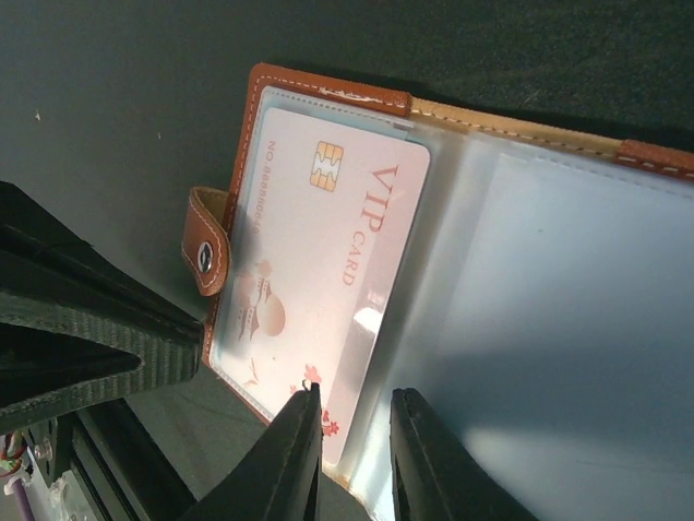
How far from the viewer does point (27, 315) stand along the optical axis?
105mm

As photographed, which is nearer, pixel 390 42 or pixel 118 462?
pixel 390 42

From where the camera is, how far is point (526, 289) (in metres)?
0.079

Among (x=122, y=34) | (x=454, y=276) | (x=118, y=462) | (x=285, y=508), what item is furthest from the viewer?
(x=118, y=462)

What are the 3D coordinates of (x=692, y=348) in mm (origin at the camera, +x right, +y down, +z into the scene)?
(52, 13, 64)

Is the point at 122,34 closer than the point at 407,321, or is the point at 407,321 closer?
the point at 407,321

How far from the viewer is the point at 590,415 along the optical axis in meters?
0.074

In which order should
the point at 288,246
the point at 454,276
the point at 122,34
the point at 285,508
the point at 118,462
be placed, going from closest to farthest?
the point at 285,508, the point at 454,276, the point at 288,246, the point at 122,34, the point at 118,462

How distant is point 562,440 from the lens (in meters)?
0.077

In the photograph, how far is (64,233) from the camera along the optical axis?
12.5cm

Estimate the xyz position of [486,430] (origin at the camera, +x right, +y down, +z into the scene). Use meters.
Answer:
(0.028, 0.035, 0.087)

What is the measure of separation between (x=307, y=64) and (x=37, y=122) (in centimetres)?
24.7

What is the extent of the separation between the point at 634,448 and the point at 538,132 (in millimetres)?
58

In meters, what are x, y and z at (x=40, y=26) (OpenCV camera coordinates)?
(-0.184, -0.141, 0.254)

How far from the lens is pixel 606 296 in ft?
0.232

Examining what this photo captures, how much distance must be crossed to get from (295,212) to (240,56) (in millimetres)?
62

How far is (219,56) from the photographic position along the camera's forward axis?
0.477 ft

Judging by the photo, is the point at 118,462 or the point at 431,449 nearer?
the point at 431,449

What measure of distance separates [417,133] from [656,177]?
0.045m

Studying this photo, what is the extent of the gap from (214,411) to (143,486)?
0.092m

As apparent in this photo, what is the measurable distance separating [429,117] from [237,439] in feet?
0.432

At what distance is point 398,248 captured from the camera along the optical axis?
0.317 ft

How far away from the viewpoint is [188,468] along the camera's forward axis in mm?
185
